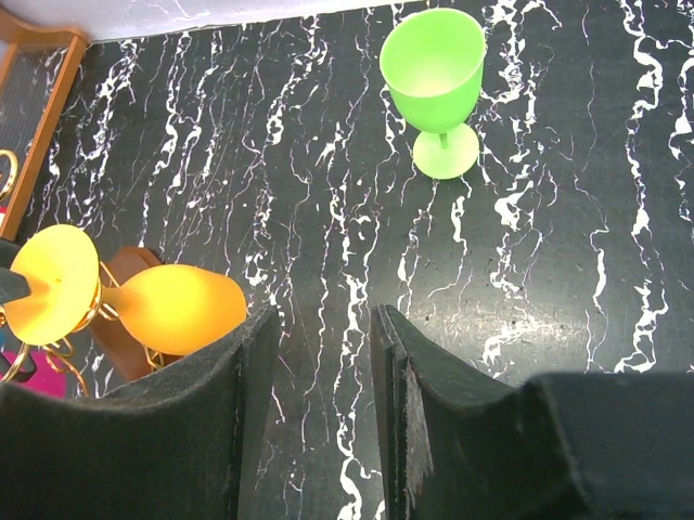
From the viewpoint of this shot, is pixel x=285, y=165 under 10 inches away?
no
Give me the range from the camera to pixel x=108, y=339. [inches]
22.0 inches
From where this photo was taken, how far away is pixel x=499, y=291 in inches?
17.4 inches
